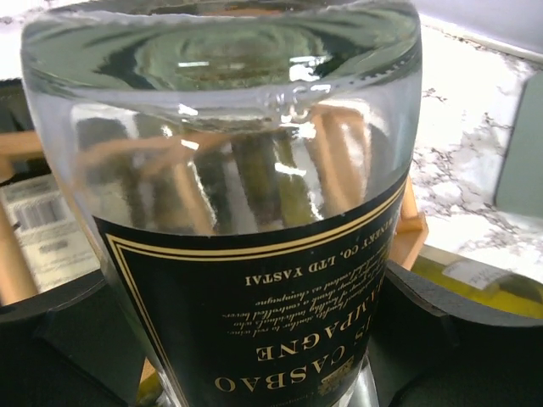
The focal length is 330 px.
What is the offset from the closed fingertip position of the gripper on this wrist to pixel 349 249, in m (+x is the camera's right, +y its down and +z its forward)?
(0.022, -0.010, -0.079)

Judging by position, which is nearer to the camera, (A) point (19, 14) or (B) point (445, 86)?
(A) point (19, 14)

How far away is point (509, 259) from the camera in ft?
1.54

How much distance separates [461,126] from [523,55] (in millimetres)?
133

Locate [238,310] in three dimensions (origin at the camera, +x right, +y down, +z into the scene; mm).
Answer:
(-8, 22, 71)

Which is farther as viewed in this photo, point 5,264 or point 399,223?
point 399,223

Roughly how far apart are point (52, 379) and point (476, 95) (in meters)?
0.52

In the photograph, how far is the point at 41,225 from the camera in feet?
0.57

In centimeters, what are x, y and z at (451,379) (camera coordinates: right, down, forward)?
(3.6, 3.5, 6.7)

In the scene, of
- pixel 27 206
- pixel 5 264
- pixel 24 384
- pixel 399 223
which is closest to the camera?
pixel 24 384

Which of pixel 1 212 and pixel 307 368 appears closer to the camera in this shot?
pixel 307 368

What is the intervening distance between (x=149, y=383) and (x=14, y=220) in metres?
0.13

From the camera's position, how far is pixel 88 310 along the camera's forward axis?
3.37 inches

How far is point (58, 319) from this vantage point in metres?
0.07

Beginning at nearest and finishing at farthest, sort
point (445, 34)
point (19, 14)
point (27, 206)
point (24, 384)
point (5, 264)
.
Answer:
point (24, 384), point (5, 264), point (27, 206), point (19, 14), point (445, 34)

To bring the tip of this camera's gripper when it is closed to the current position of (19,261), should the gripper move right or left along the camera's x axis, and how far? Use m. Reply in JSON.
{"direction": "left", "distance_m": 0.100}

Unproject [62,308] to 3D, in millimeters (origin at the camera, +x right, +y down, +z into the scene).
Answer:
(-50, 24, 77)

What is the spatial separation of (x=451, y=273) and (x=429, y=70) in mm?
268

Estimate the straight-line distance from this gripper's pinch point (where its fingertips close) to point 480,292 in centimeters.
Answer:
20.0

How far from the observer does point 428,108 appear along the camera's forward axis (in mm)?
422

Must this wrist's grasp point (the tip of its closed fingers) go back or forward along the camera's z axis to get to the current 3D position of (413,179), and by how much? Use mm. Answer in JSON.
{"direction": "forward", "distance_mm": 279}

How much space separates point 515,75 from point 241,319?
0.54m

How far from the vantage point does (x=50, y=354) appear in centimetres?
7.1

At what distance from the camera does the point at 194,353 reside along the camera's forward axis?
79mm

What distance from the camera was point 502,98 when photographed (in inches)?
17.46

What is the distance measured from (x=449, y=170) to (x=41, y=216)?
44.5 cm

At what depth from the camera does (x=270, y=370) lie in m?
0.08
